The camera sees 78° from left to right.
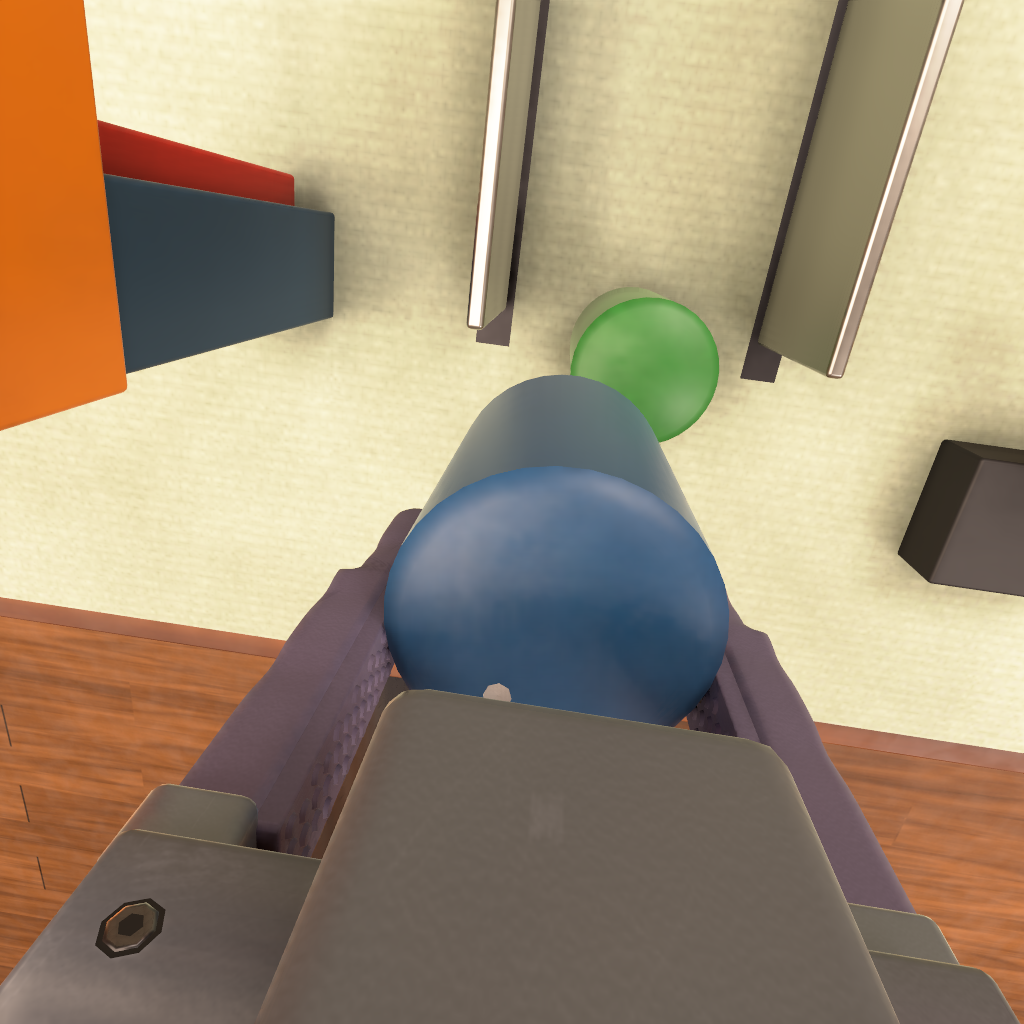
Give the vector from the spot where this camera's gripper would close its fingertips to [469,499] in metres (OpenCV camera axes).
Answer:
(-0.017, -0.014, -0.067)

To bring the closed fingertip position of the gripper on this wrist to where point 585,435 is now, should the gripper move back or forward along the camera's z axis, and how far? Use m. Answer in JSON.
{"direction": "back", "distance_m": 0.050}

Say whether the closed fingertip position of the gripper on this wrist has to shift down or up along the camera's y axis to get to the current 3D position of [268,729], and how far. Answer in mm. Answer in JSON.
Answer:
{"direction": "down", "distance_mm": 17}

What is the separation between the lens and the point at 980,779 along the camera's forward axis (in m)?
1.374

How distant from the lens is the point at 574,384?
165mm

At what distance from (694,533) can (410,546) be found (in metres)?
0.046

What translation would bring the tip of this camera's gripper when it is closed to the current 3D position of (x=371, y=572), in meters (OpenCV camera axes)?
(-0.039, 0.000, -0.039)

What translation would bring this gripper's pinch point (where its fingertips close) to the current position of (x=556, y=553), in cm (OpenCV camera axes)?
(-0.3, -0.5, -6.6)

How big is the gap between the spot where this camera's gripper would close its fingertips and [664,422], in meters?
0.119

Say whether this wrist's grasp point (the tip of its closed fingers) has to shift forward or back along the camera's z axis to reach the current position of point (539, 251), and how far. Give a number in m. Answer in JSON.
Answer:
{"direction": "forward", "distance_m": 0.153}

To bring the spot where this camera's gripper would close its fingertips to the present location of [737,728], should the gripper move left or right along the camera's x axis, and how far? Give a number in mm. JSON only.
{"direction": "right", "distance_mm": 26}

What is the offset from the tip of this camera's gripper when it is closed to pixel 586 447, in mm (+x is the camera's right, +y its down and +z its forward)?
(3, -23, -57)

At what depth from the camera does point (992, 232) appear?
301mm

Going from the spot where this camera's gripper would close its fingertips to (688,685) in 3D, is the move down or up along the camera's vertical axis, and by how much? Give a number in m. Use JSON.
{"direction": "down", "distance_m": 0.018}

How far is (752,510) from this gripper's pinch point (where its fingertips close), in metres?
0.234

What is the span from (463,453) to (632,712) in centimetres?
6.0

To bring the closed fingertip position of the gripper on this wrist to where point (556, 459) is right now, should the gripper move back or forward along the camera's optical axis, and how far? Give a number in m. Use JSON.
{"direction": "back", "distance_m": 0.065}

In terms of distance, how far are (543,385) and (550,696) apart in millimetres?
84

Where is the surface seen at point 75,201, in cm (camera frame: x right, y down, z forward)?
(-10.4, -7.4, 15.1)

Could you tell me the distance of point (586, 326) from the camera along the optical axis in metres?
0.260
